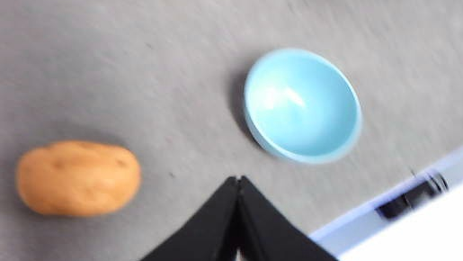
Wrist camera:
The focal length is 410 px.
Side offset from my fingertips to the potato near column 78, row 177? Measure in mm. 121 mm left
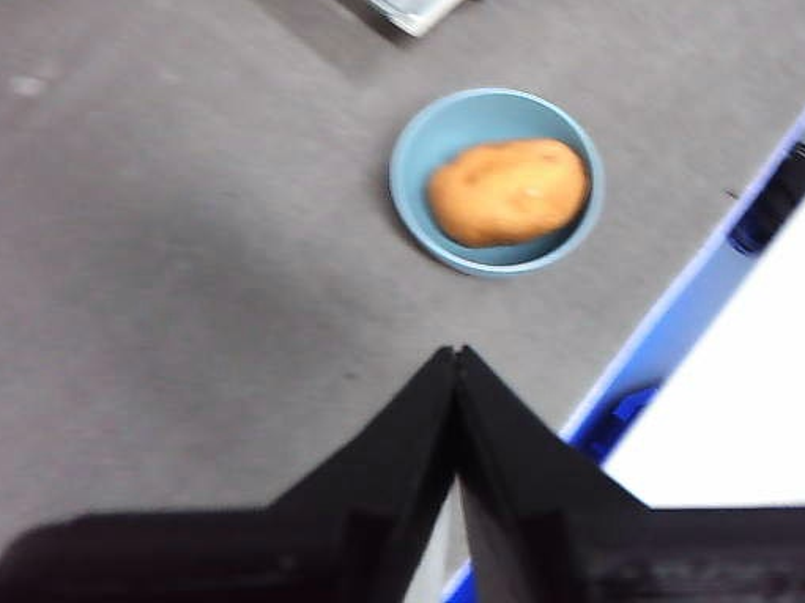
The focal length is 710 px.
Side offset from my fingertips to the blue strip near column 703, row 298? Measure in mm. 152 mm right
